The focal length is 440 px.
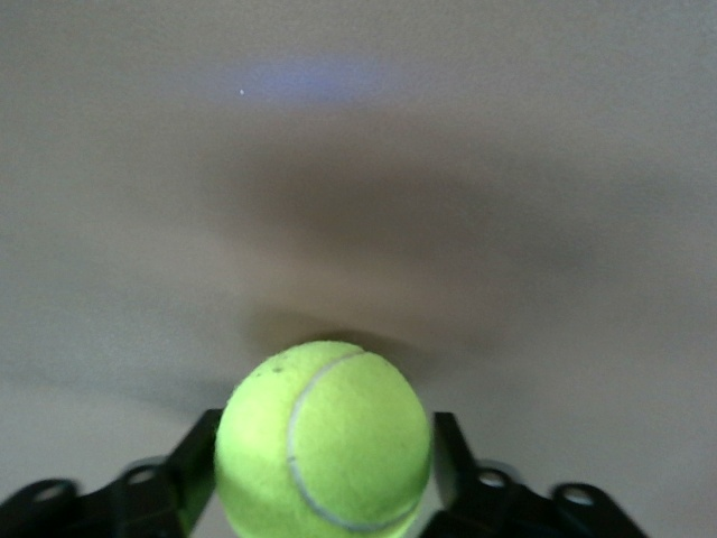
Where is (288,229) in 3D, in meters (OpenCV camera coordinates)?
(-0.022, -0.013, 0.132)

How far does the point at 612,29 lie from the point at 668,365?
12.4cm

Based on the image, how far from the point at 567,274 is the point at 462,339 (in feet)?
0.14

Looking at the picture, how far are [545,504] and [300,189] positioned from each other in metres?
0.10

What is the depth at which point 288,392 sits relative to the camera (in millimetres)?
118

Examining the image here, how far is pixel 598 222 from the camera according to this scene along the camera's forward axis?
13.3cm

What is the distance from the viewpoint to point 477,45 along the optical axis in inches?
4.25

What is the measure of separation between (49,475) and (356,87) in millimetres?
208

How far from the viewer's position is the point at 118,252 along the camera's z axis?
0.14 m

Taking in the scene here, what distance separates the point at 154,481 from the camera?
109 mm

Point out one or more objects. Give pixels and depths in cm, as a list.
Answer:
- tennis ball [323, 438]: 11.1 cm

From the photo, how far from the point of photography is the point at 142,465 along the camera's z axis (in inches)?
4.58

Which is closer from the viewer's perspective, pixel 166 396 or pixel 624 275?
pixel 624 275

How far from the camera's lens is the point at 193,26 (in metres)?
0.10

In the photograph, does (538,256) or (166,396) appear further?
(166,396)

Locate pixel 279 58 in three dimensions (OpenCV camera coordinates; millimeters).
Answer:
(-21, -53, 109)

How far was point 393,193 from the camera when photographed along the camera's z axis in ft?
0.42

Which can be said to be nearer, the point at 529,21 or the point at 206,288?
the point at 529,21
